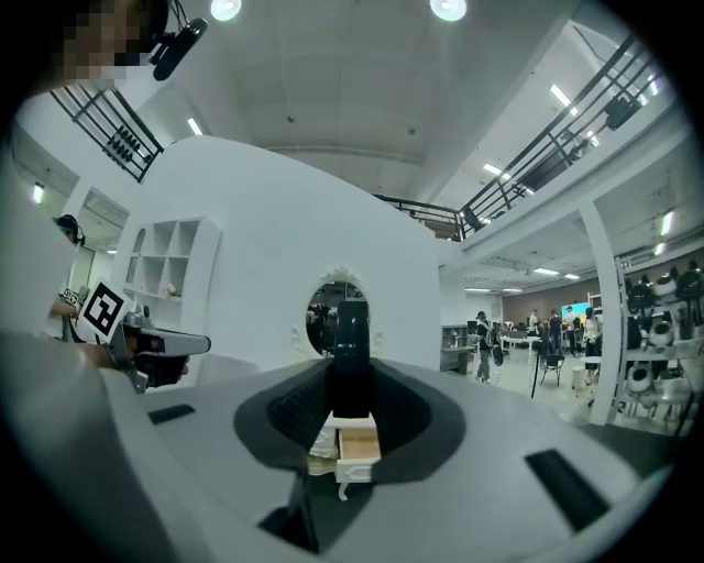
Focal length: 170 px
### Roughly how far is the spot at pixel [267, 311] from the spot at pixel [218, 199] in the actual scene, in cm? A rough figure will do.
122 cm

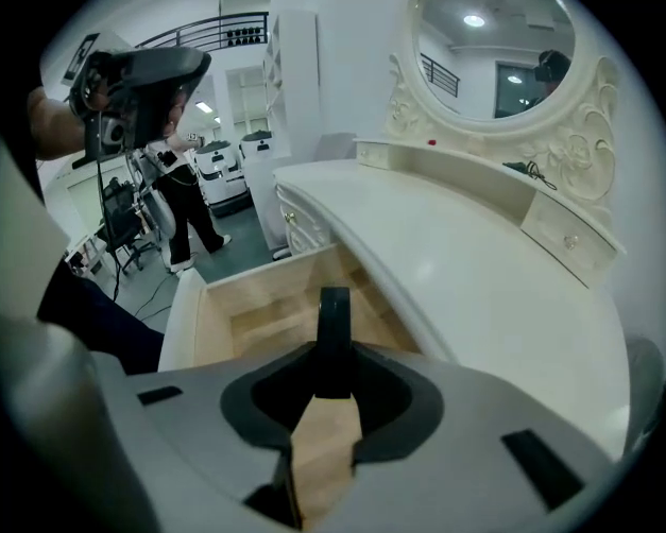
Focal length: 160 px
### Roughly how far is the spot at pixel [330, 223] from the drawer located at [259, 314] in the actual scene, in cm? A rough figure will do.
18 cm

